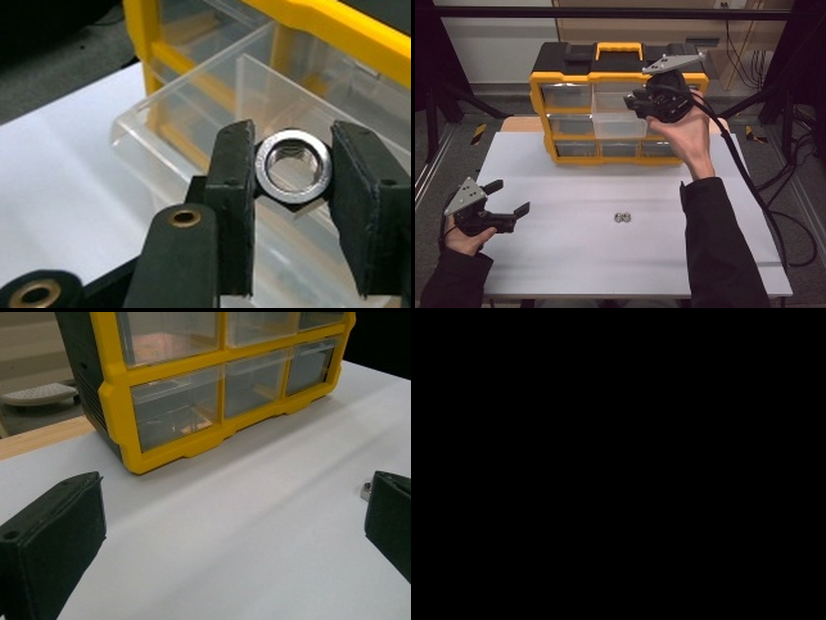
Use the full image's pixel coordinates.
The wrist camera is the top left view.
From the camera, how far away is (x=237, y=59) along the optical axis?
20.0 cm

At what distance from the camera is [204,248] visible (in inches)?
2.53

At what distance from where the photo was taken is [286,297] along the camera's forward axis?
0.127 metres

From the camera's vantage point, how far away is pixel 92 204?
1.586ft

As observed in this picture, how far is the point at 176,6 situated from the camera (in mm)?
287

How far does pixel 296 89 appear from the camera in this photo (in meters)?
0.183

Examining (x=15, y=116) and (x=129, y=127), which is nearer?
(x=129, y=127)

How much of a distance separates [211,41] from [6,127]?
391 millimetres

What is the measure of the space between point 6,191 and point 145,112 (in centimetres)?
38.6

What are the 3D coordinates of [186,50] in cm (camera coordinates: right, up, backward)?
(-1.4, 8.0, -30.9)

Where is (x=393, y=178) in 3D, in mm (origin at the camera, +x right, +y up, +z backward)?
(36, -5, -74)

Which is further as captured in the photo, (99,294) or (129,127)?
(129,127)

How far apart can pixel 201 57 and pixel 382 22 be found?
150 mm

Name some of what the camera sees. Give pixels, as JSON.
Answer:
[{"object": "steel nut", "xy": [291, 164]}]

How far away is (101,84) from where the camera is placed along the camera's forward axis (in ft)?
2.038

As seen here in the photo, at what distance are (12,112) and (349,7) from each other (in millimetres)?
1424

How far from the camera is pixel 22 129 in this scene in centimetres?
56.0
